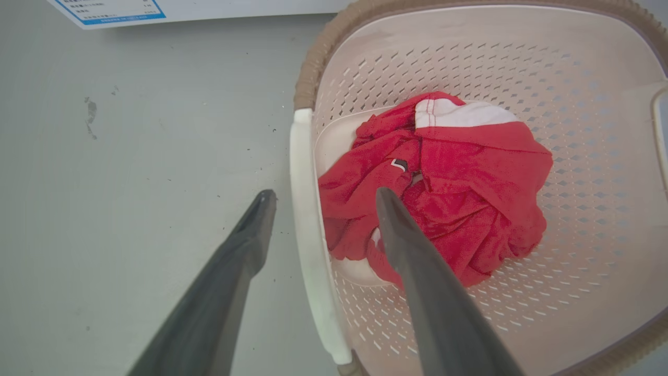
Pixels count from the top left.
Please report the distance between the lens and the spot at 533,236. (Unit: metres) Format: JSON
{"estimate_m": 0.275}

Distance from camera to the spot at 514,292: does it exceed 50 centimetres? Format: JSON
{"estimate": false}

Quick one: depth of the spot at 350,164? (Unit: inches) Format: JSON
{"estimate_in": 11.1}

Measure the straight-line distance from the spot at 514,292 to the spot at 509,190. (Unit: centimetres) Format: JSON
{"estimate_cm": 10.4}

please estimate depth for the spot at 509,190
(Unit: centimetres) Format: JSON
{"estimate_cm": 23.9}

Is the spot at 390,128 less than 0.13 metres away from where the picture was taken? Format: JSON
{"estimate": false}

